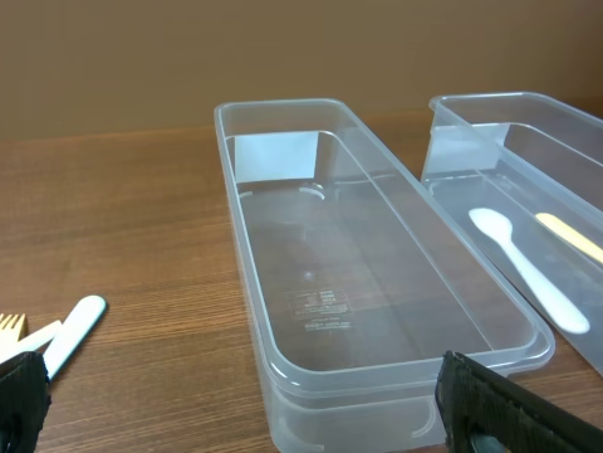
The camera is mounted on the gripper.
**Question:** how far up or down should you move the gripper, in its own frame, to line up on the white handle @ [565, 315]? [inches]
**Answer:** 4.6 inches down

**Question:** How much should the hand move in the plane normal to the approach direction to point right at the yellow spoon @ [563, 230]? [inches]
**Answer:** 8.9 inches right, 2.2 inches down

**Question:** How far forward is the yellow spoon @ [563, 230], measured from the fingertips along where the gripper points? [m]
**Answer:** 0.186 metres

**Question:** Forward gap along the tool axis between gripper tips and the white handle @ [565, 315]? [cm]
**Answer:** 17.0 centimetres

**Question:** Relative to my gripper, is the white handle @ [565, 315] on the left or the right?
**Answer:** right

